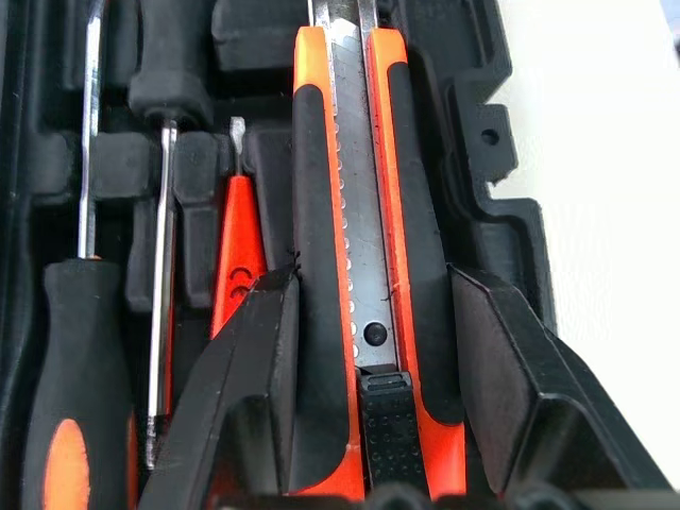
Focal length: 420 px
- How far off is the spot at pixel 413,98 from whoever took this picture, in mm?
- 119 millimeters
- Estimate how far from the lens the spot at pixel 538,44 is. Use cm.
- 14.2 centimeters
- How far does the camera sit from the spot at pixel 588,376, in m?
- 0.063 meters
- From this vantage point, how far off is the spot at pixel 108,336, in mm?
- 98 millimeters
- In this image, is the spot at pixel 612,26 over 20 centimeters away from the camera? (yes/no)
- no
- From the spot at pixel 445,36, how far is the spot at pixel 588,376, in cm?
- 9.5 centimeters
